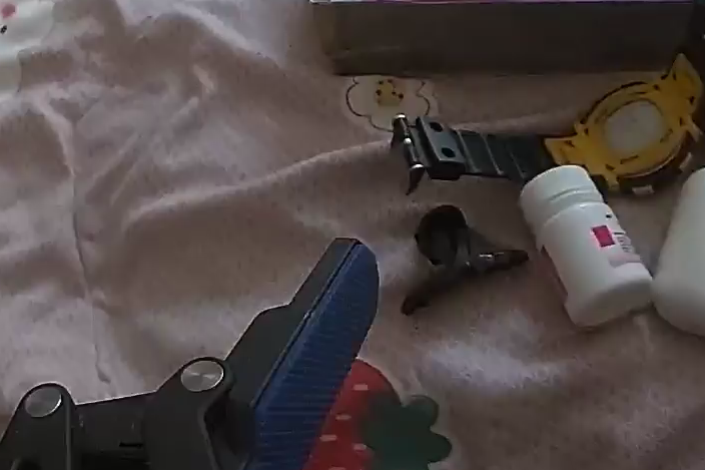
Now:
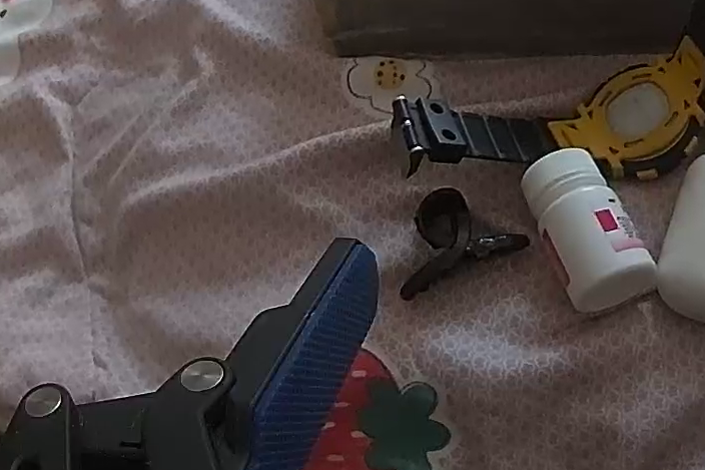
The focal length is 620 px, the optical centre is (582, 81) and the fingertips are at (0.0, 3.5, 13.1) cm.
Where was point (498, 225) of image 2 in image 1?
[496, 241]
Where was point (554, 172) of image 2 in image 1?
[551, 189]
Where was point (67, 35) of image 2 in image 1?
[68, 52]
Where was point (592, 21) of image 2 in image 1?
[587, 39]
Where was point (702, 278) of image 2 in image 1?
[698, 291]
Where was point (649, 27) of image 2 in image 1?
[644, 45]
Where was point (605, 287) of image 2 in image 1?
[602, 301]
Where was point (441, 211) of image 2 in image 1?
[440, 228]
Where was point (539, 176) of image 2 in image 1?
[536, 193]
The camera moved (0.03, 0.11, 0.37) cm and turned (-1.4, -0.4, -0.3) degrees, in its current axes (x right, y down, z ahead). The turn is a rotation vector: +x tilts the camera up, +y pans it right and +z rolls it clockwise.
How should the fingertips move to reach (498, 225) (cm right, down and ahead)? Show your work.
Match in image 1: (496, 241)
Lens distortion: small
Without the rotation = (496, 241) rotated by (1.4, 0.4, 0.3) degrees = (500, 224)
Disparity in x = 500 − 498 = 2 px, too small to triangulate
Depth by eye ≈ 19.5 cm
Right of the camera ≈ -2.7 cm
Down from the camera ≈ 4.7 cm
Offset = (right, down, depth) − fingertips = (-2.7, 4.7, 19.5) − (0.0, 3.5, 13.1) = (-2.7, 1.2, 6.4) cm
Between the fingers? no
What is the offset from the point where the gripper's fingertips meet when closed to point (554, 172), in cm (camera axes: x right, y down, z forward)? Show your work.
Match in image 1: (551, 189)
Lens distortion: small
Without the rotation = (551, 189) rotated by (1.4, 0.4, 0.3) degrees = (555, 173)
Disparity in x = 555 − 554 = 1 px, too small to triangulate
Depth by eye ≈ 19.0 cm
Right of the camera = (x − centre x) × depth / focal length = (554 − 582) × 19.0 / 620 = -0.9 cm
Down from the camera = (y − centre y) × depth / focal length = (172 − 81) × 19.0 / 620 = 2.8 cm
Offset = (right, down, depth) − fingertips = (-0.9, 2.8, 19.0) − (0.0, 3.5, 13.1) = (-0.9, -0.7, 5.9) cm
Between the fingers? no
